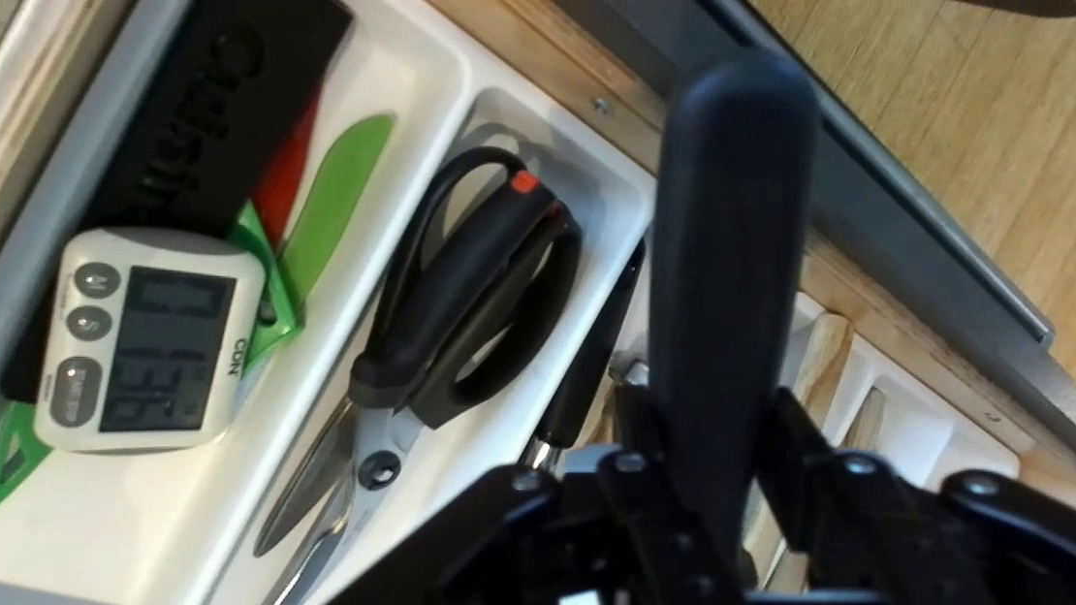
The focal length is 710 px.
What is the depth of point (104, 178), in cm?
23.1
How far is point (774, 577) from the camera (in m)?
0.425
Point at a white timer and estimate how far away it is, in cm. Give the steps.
Pixel: (158, 287)
Edges: (132, 451), (169, 229)
Span in the image = √((169 - 132)² + (451 - 229)²) = 225 px
Real span ≈ 8.3 cm
Distance from the camera = focal length · real span / span in the image = 710 · 8.3 / 225 = 26.2 cm
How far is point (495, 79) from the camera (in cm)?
26.5
